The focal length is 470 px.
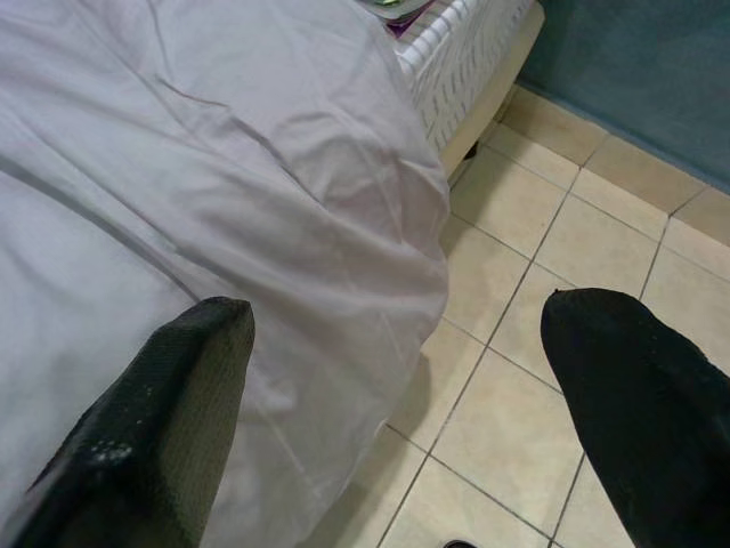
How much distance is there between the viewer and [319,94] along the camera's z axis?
0.249 meters

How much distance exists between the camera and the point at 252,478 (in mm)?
238

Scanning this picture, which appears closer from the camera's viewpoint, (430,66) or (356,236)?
(356,236)

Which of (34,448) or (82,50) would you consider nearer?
(34,448)

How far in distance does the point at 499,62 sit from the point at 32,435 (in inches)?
22.86

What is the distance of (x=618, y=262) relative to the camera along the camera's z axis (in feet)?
2.704

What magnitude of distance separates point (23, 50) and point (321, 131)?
14.1 cm

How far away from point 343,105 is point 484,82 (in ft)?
1.123

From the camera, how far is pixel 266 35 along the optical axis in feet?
0.830

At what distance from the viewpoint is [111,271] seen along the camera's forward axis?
186mm

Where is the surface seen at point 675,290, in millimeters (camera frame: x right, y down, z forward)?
(556, 26, 819)

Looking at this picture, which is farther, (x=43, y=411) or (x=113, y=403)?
(x=43, y=411)

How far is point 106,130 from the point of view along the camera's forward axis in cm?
20.3

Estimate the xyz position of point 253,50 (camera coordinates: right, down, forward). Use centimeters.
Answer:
(-6.2, -12.2, 24.6)

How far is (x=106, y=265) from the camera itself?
0.610 ft

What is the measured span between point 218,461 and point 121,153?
16.9 cm

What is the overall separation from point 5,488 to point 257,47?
0.227 meters

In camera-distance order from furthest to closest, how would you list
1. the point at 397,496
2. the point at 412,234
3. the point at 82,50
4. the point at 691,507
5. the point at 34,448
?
the point at 397,496 → the point at 412,234 → the point at 82,50 → the point at 34,448 → the point at 691,507

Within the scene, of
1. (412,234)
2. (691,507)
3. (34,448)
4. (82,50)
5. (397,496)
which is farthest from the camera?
(397,496)

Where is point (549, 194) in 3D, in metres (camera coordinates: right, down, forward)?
(0.342, -0.153, 0.860)

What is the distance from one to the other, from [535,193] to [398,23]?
2.036ft

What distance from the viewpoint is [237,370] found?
9.5 cm

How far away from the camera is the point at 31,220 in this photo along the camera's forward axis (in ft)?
0.595
